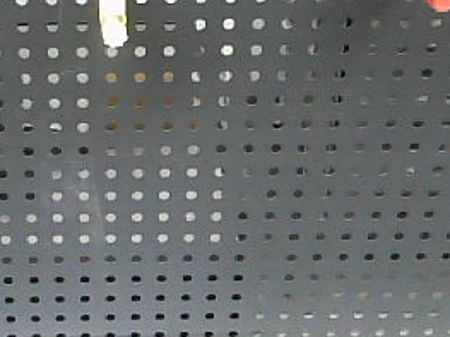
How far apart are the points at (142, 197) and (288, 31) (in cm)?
13.1
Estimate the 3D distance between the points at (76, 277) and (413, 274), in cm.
21.0
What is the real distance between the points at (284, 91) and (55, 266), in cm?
17.8
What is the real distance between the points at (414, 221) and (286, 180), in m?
0.088
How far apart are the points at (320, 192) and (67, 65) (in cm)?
17.0
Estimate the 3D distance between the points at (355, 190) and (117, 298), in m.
0.163
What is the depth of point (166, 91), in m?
0.467
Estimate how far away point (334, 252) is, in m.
0.519
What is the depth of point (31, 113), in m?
0.473
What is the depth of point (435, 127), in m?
0.483
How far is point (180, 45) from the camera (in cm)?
45.6
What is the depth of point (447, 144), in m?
0.486
